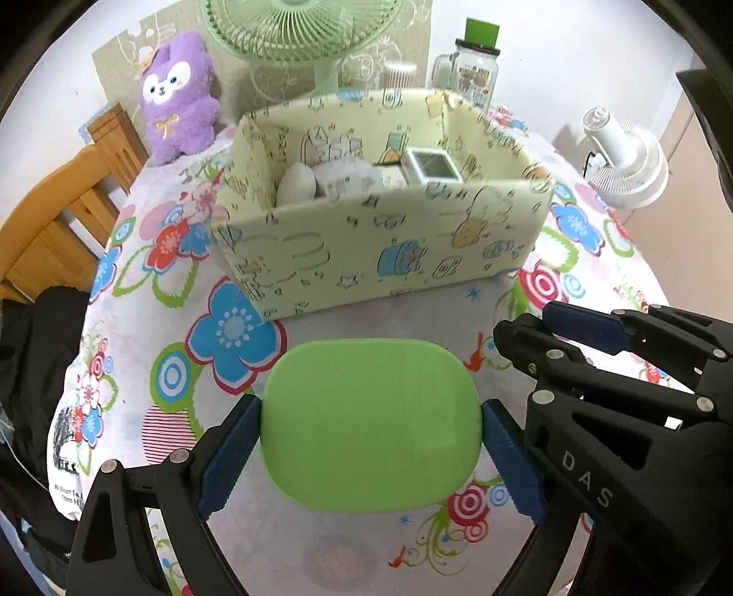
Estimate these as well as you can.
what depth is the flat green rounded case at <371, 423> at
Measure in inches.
4.0 in.
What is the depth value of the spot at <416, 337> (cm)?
19.3 cm.
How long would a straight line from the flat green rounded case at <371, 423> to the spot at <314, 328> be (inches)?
4.2 in.
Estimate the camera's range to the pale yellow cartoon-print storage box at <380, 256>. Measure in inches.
6.0 in.
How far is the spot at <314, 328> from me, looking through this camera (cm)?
19.6 cm.
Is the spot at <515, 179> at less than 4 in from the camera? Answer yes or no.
No.
